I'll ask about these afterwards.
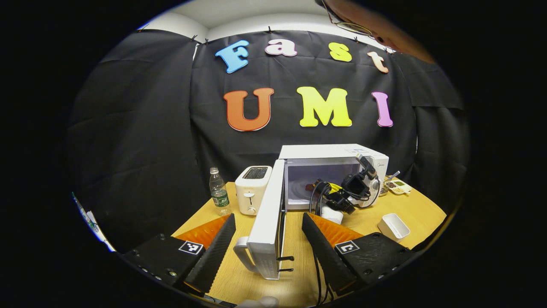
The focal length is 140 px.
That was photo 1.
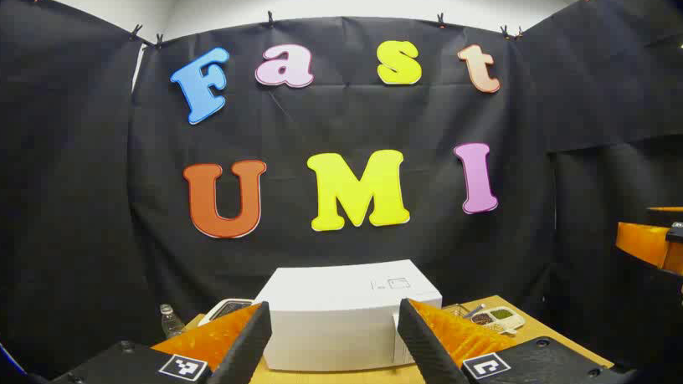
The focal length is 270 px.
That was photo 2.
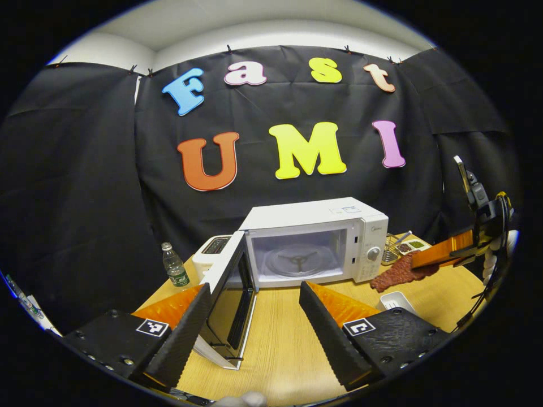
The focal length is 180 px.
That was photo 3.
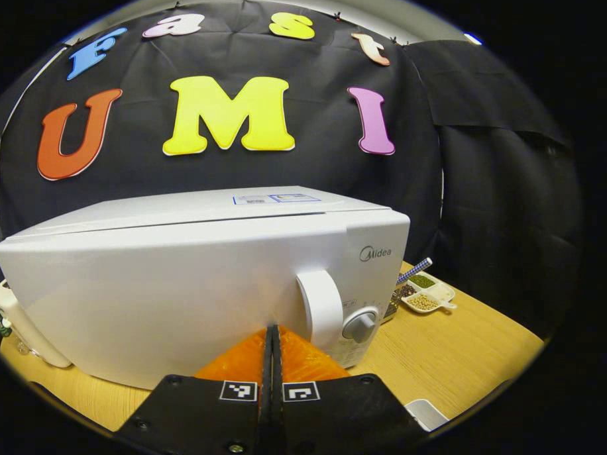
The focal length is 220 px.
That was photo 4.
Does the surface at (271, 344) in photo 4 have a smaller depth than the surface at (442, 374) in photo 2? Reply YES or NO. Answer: NO
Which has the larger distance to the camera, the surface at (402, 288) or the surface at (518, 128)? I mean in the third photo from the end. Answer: the surface at (518, 128)
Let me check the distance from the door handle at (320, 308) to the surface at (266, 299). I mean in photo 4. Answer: 34 millimetres
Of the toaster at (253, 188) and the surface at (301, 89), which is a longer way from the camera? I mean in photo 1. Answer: the surface at (301, 89)
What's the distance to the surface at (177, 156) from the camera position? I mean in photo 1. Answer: 627 millimetres
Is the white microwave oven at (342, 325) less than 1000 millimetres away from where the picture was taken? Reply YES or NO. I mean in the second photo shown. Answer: YES
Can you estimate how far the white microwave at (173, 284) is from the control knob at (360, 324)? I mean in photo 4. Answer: 145 millimetres
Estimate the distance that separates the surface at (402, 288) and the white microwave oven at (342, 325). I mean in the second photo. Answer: 154 millimetres
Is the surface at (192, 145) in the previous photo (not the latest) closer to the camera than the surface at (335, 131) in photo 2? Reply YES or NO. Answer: YES
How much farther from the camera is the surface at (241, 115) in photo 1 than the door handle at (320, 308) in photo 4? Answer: 619 millimetres
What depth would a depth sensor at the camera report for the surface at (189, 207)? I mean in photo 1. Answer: 679 millimetres
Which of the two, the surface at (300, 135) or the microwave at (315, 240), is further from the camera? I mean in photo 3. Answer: the surface at (300, 135)
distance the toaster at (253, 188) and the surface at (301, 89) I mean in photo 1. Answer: 684 millimetres
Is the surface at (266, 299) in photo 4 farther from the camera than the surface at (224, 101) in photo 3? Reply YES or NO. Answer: NO
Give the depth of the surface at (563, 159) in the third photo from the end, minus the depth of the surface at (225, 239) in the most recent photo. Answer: 666 millimetres
